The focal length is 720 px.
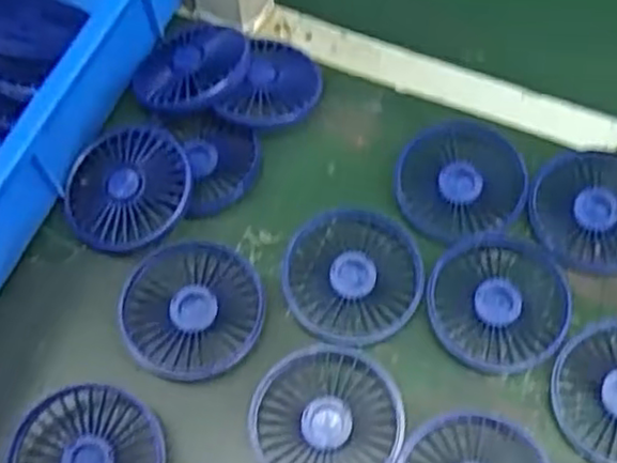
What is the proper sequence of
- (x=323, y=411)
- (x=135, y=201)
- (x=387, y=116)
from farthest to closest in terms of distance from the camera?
(x=387, y=116) → (x=135, y=201) → (x=323, y=411)

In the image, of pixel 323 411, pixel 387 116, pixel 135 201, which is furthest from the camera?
pixel 387 116

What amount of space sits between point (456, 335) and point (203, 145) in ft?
0.709

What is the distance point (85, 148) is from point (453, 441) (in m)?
0.312

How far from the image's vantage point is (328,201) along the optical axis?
0.498 m

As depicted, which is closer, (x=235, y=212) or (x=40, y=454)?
(x=40, y=454)

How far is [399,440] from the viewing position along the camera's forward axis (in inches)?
16.06

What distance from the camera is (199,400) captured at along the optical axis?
0.440m

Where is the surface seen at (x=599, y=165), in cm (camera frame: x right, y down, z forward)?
(19.9, -4.5, 48.3)

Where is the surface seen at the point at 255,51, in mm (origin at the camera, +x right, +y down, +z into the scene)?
(-36, -126, 524)

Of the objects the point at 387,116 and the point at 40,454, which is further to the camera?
the point at 387,116

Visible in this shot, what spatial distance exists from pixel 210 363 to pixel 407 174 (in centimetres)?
18.0

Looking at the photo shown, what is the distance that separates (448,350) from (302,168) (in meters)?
0.163

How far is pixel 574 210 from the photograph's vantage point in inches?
18.54

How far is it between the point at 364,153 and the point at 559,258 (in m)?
0.154

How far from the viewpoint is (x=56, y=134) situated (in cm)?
47.1

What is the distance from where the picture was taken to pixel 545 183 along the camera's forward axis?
478 millimetres

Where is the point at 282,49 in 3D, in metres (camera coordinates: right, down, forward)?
(-0.017, -0.129, 0.529)

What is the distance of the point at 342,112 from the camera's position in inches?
20.58

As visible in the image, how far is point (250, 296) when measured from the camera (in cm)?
45.4

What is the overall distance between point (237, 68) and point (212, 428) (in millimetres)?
247

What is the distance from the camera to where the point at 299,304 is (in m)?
0.448
